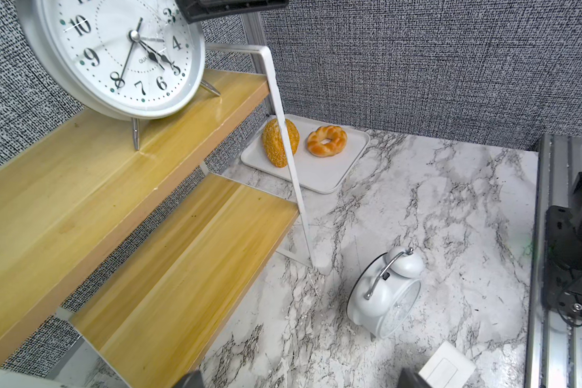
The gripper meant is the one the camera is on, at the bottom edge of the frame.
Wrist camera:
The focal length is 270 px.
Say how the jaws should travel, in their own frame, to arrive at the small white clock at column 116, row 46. 127 millimetres left, then 115 millimetres up, then 162 millimetres forward
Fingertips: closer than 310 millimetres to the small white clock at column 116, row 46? yes
